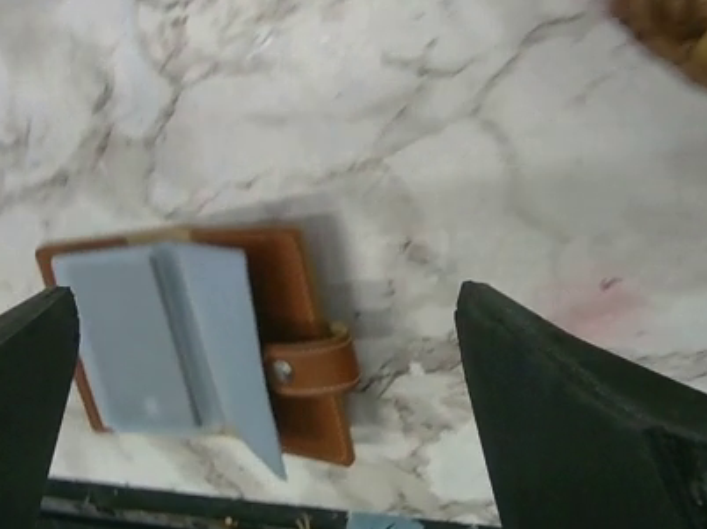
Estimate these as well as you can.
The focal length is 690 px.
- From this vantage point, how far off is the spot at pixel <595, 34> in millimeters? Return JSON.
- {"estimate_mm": 223}
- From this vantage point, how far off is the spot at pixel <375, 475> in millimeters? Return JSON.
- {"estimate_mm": 315}
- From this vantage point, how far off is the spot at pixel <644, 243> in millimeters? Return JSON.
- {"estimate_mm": 242}
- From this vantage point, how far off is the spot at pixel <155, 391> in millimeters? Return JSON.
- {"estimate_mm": 323}
